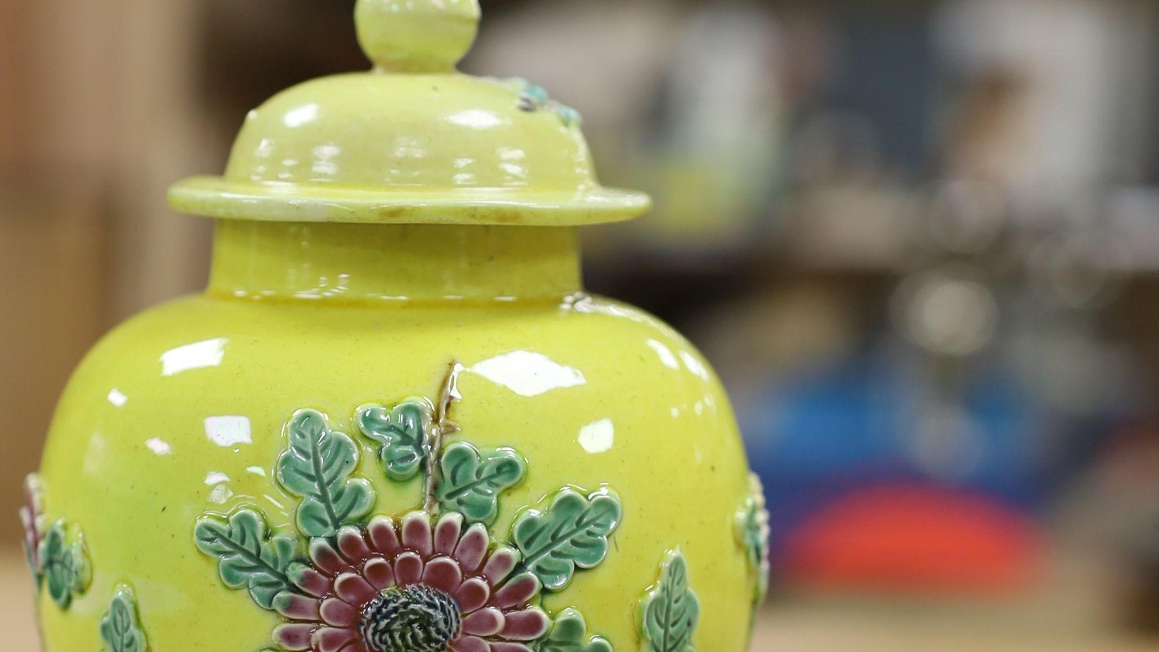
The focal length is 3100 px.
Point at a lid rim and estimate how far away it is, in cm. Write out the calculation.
Pixel: (398, 206)
Endpoints: (169, 197), (644, 206)
Size in the image = √((644 − 169)² + (206 − 197)²) = 475 px
Real size ≈ 8.0 cm
Depth = focal length × real size / size in the image = 3100 × 8.0 / 475 = 52.2 cm
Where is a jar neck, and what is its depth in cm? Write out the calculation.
Pixel: (391, 261)
Endpoints: (211, 257), (580, 265)
Size in the image = √((580 − 211)² + (265 − 257)²) = 369 px
Real size ≈ 6.4 cm
Depth = focal length × real size / size in the image = 3100 × 6.4 / 369 = 53.8 cm
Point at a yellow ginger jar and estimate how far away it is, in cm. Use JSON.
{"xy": [393, 558], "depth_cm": 51.0}
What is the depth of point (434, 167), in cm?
52.5
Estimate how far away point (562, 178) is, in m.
0.537
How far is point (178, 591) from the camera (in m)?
0.518
